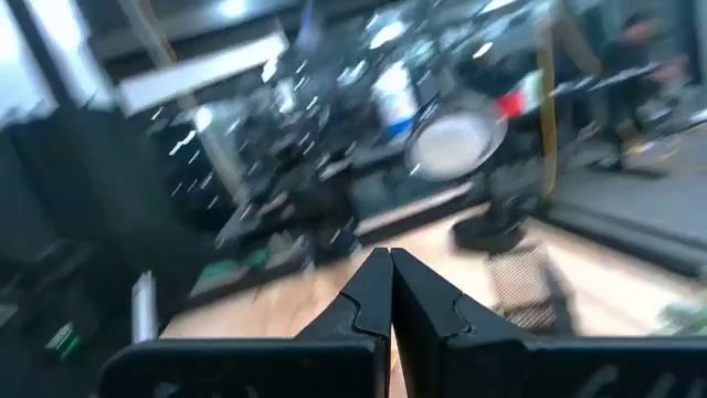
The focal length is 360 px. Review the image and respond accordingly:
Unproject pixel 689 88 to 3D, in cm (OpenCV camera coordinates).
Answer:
(275.3, -92.2, 296.7)

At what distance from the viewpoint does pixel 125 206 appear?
68.8 centimetres

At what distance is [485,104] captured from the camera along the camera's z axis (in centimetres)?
45.2

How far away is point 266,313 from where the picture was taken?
62.6 centimetres

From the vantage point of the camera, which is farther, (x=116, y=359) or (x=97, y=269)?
(x=97, y=269)

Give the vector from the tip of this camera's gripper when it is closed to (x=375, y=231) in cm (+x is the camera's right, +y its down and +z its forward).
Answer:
(2.2, 5.2, 68.3)

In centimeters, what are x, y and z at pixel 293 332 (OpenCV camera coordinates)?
(-10.0, 19.9, 53.6)

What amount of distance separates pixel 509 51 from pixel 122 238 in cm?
295.4

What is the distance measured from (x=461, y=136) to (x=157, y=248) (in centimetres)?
63.1

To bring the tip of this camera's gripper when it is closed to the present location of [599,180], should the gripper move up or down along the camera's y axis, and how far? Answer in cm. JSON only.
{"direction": "up", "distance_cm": 17.9}

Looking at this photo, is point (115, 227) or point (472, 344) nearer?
point (472, 344)

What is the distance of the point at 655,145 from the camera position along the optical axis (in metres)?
2.987

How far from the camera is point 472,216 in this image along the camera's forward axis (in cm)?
67.4

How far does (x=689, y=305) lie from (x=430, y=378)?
42.2 cm

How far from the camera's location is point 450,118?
0.451 m

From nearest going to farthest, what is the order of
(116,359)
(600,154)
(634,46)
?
1. (116,359)
2. (634,46)
3. (600,154)

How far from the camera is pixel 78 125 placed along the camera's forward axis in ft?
2.158

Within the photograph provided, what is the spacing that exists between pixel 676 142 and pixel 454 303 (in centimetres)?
384.4

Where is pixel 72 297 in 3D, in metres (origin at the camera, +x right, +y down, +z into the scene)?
(-0.589, 0.201, 0.725)

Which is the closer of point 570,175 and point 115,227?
point 115,227

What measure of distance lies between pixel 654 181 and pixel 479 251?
9.502 feet

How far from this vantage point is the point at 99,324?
748 mm

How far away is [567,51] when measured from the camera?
301.2 cm

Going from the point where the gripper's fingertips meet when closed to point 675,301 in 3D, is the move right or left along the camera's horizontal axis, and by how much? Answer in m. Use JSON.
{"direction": "right", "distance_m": 0.308}

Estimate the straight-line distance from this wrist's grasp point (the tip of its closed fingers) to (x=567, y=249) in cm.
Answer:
50.2

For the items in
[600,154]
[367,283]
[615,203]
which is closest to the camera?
[367,283]

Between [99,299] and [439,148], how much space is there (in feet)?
2.421
